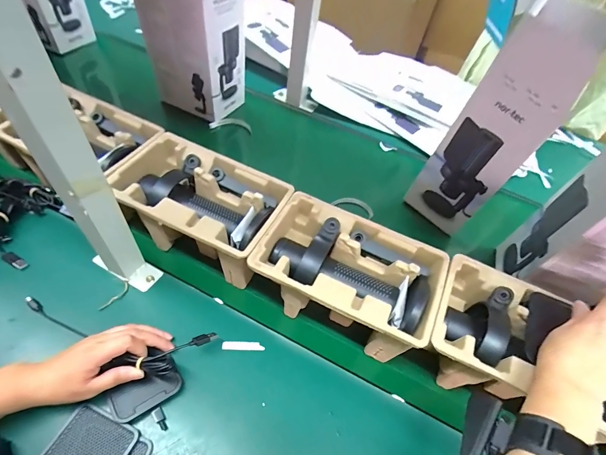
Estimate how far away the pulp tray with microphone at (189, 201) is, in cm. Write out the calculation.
Edges: (114, 170), (258, 240)
True size across the view: about 24.2 cm
Size in the image = sqrt((258 - 114)^2 + (240 - 170)^2) = 160 px
Focal length: about 320 px
Depth = focal length * true size / size in the image = 320 * 24.2 / 160 = 48.4 cm
